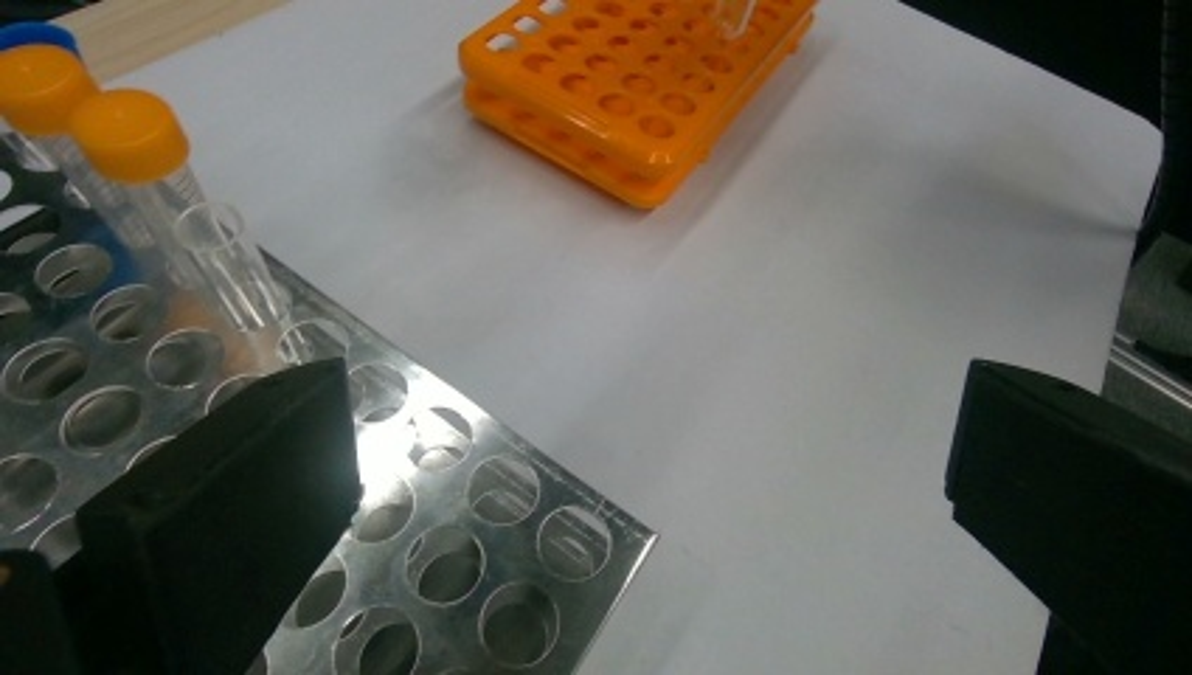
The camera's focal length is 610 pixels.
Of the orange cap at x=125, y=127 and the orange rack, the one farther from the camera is the orange rack.
